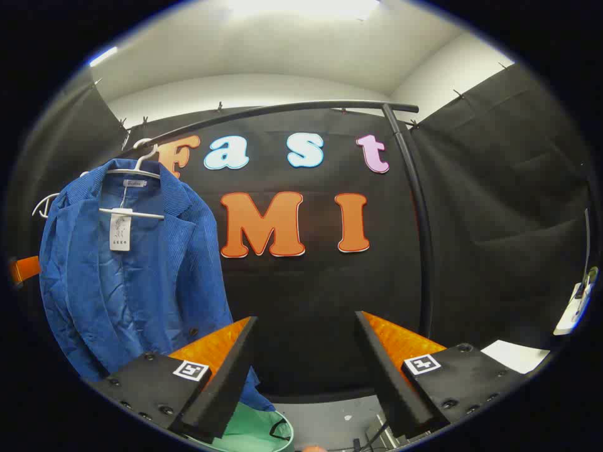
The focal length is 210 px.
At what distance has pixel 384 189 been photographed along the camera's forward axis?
3.469 feet

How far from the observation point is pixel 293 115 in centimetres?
104.9

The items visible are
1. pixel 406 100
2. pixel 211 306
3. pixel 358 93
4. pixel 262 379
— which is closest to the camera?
pixel 211 306

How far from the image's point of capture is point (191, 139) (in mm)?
912

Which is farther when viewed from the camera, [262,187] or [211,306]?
[262,187]

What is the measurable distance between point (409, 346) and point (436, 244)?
3.874 feet

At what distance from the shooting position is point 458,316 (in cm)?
79.9

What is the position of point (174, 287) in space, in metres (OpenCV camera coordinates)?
(-0.244, 0.132, 0.315)

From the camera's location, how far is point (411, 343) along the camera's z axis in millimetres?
84

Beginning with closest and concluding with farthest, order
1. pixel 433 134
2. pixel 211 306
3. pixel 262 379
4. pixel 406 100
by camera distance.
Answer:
pixel 211 306, pixel 262 379, pixel 433 134, pixel 406 100

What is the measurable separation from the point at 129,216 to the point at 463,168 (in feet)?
4.629

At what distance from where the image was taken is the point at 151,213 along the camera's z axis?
338 millimetres

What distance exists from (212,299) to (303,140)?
975 millimetres

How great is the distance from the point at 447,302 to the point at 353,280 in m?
0.649

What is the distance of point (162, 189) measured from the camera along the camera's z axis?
336 millimetres

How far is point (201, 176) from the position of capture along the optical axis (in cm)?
89.0

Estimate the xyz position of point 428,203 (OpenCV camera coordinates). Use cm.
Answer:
(78.1, -16.0, 105.4)

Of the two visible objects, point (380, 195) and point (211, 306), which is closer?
point (211, 306)

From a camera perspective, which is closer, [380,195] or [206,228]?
[206,228]

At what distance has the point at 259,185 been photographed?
936 mm

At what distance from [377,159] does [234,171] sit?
81.0 centimetres

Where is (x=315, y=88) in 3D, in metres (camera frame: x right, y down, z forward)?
(0.171, -1.966, 1.963)

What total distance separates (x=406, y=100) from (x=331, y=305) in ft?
7.272
